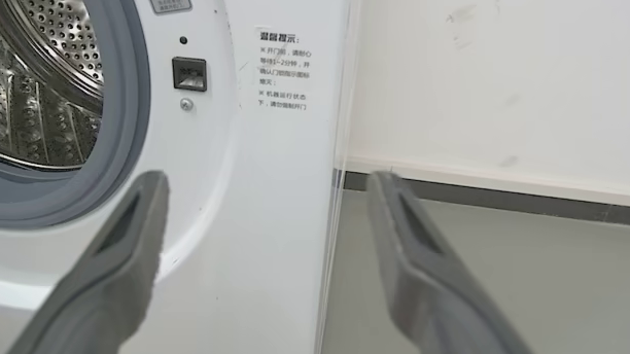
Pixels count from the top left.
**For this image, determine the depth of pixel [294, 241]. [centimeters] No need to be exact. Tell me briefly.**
36 centimetres or so.

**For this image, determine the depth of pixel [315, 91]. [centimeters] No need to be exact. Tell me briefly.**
29 centimetres or so.

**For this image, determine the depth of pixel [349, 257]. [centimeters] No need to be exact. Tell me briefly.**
89 centimetres or so.

